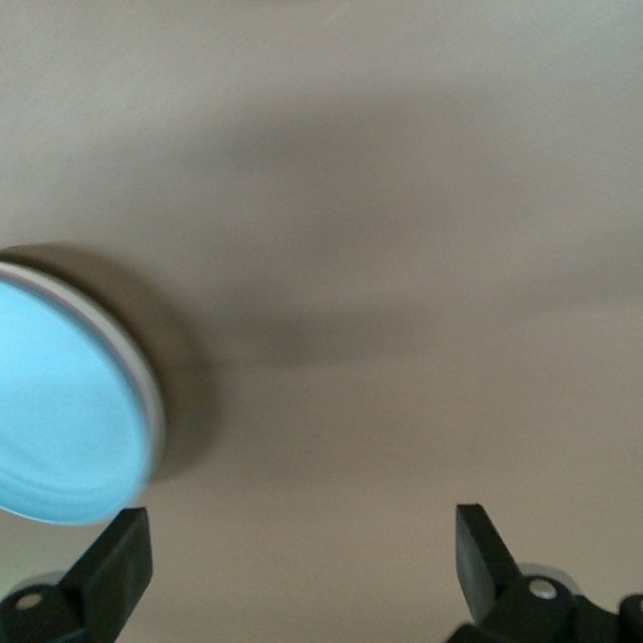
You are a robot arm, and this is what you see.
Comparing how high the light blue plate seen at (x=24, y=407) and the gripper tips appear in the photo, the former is higher.
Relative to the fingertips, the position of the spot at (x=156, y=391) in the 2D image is higher.
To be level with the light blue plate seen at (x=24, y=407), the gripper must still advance 20 cm.
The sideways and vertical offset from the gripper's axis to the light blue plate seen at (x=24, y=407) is 21 cm left and 2 cm down.
